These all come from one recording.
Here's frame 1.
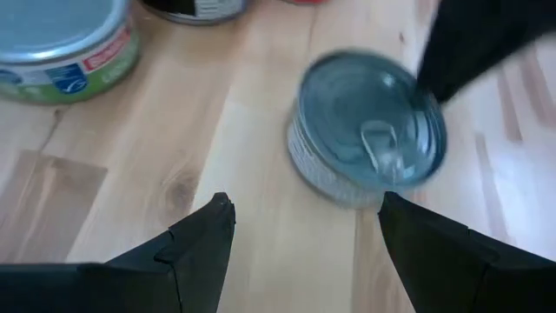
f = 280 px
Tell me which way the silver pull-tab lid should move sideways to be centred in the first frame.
left

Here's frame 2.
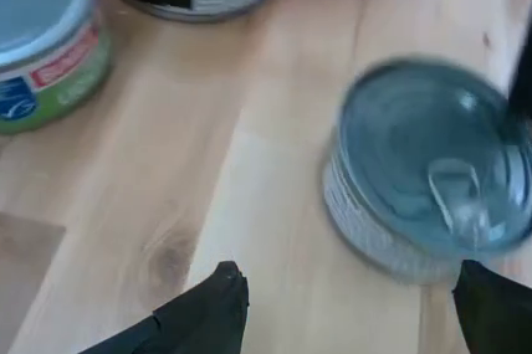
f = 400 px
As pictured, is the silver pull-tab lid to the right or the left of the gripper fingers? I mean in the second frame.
right

